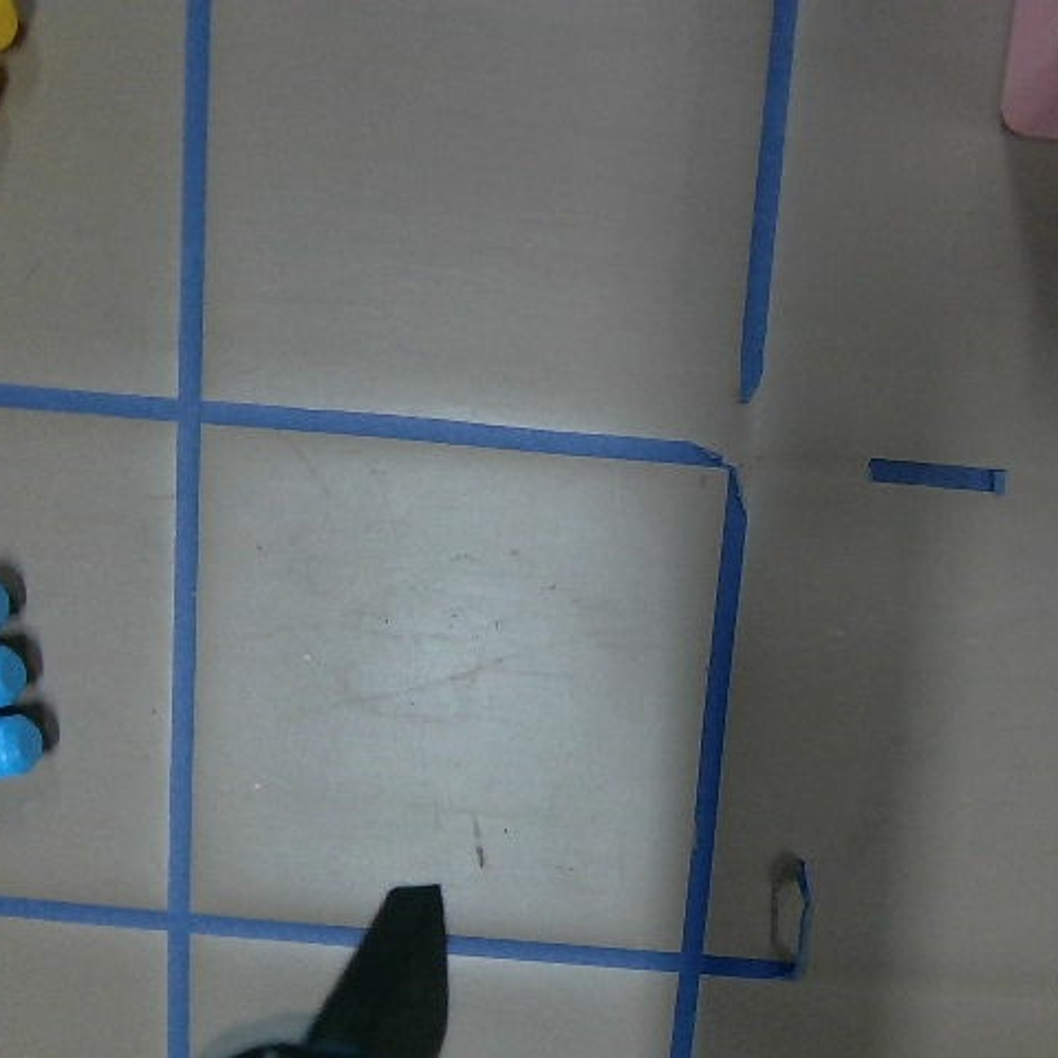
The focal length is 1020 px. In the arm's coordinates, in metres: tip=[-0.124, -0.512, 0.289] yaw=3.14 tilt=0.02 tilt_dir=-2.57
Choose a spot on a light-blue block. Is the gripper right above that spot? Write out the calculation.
Light-blue block: pixel (1, 673)
Where the gripper would land: (708, 593)
Offset right in the image ~ -0.304 m
Offset up in the image ~ -0.023 m
Image right, in the arm's axes = (cos(yaw), sin(yaw)) = (cos(3.14), sin(3.14)) = (-1.000, 0.002)
Image up, in the arm's axes = (-sin(yaw), cos(yaw)) = (-0.002, -1.000)
Move = offset right * image right + offset up * image up = -0.304 * (-1.000, 0.002) + (-0.023) * (-0.002, -1.000) = (0.304, 0.022) m
Goal = tip + move = (-0.124, -0.512) + (0.304, 0.022) = (0.180, -0.490) m
Distance to move = sqrt(0.304**2 + 0.022**2) = 0.305 m
Lined up (within 0.02 m)? 0.305 >= 0.02, so no
